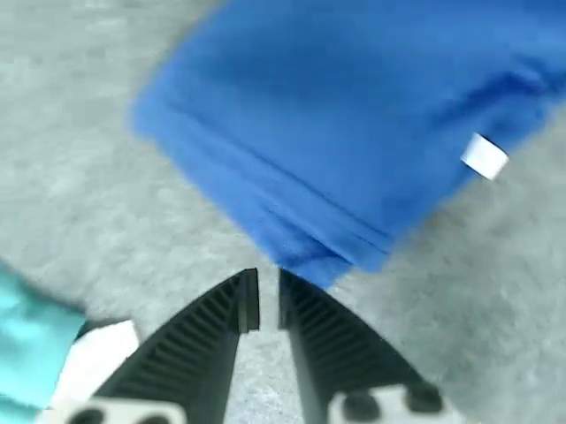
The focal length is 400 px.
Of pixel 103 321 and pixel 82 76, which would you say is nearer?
pixel 82 76

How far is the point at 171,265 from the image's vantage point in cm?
22.4

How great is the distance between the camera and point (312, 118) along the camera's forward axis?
0.196 m

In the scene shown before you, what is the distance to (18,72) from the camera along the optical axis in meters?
0.197

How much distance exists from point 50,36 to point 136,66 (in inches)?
1.68

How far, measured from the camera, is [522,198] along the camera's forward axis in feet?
0.685

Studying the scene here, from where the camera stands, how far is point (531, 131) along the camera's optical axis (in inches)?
7.70

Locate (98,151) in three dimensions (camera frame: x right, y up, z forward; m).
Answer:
(-0.094, 0.032, 0.206)

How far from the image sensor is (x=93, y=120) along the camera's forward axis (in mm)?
202

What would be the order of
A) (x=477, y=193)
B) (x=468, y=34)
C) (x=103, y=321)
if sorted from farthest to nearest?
1. (x=103, y=321)
2. (x=477, y=193)
3. (x=468, y=34)

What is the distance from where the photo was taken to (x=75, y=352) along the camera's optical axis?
0.225m

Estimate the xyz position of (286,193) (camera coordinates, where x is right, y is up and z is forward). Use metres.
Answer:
(0.003, 0.011, 0.208)

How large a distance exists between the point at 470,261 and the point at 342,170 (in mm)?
87

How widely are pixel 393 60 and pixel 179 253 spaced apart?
0.147m

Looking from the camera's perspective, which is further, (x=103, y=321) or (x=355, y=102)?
(x=103, y=321)

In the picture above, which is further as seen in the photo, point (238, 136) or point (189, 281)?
point (189, 281)

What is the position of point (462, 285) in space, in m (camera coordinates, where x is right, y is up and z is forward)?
(0.100, -0.040, 0.221)

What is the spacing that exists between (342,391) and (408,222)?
0.469 feet

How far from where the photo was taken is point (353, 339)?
9.7 centimetres

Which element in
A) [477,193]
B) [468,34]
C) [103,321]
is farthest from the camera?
[103,321]

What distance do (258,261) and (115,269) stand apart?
0.081 metres

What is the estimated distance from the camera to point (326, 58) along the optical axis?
18.8 centimetres

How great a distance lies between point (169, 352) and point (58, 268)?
0.167 metres
